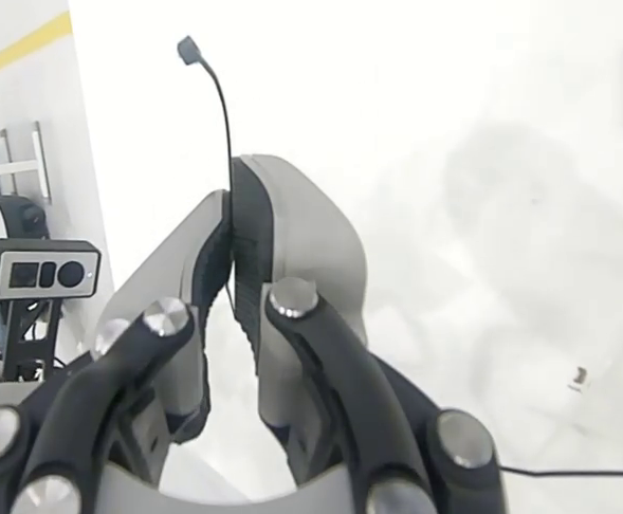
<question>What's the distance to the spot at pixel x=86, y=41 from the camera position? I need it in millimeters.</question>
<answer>That's 456 millimeters.</answer>
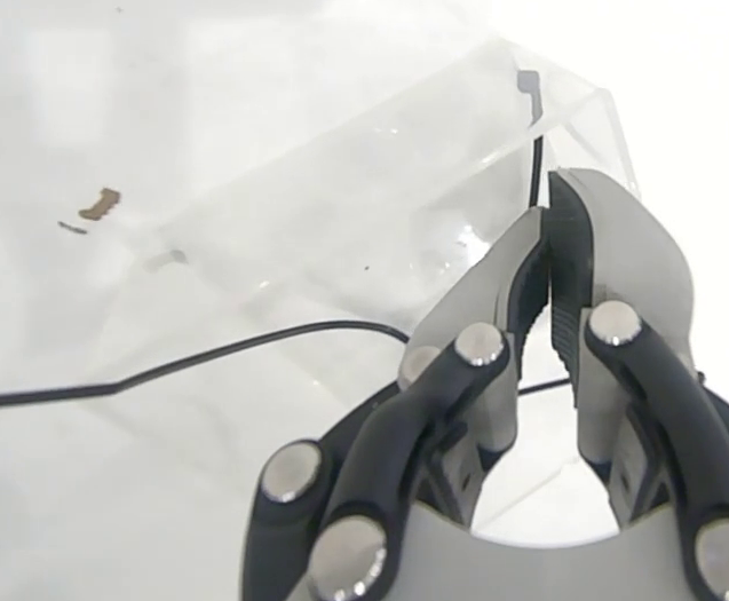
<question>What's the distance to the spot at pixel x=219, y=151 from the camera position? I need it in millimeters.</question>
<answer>That's 119 millimeters.</answer>
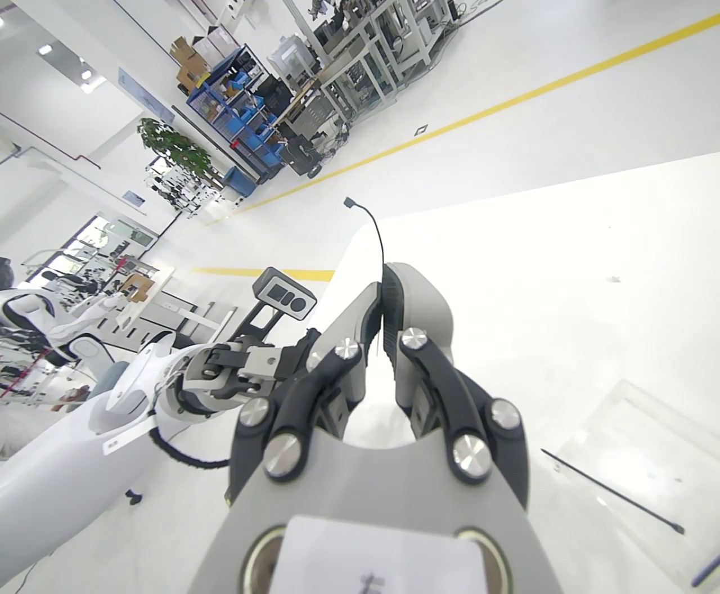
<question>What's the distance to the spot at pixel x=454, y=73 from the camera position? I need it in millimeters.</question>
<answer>That's 2732 millimeters.</answer>
